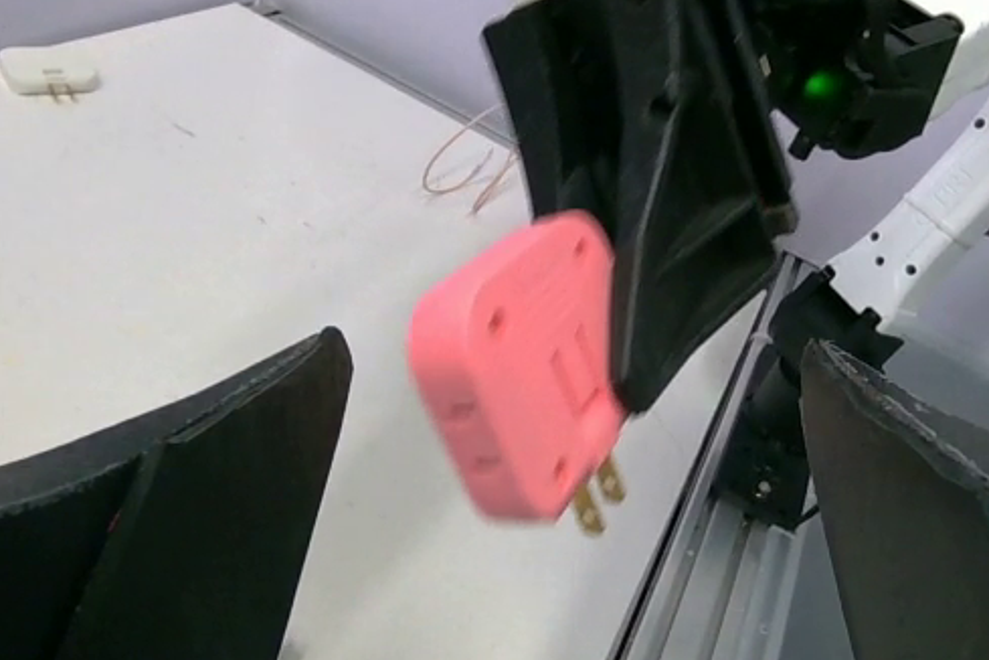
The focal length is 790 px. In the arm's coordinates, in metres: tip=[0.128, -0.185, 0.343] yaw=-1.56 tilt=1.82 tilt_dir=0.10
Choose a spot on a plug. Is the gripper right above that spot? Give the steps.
Plug: at (510, 339)
Where the gripper would land: (536, 440)
Offset right in the image ≈ -0.010 m
Offset up in the image ≈ 0.012 m
Image right, in the arm's axes = (cos(yaw), sin(yaw)) = (cos(-1.56), sin(-1.56)) = (0.011, -1.000)
Image up, in the arm's axes = (-sin(yaw), cos(yaw)) = (1.000, 0.011)
Move = offset right · image right + offset up · image up = -0.010 · (0.011, -1.000) + 0.012 · (1.000, 0.011) = (0.012, 0.010) m
Target = tip + move = (0.128, -0.185) + (0.012, 0.010) = (0.140, -0.175) m
Length of the move = √(0.012² + 0.010²) = 0.016 m
Lined up (within 0.02 m)? 0.016 < 0.02, so yes
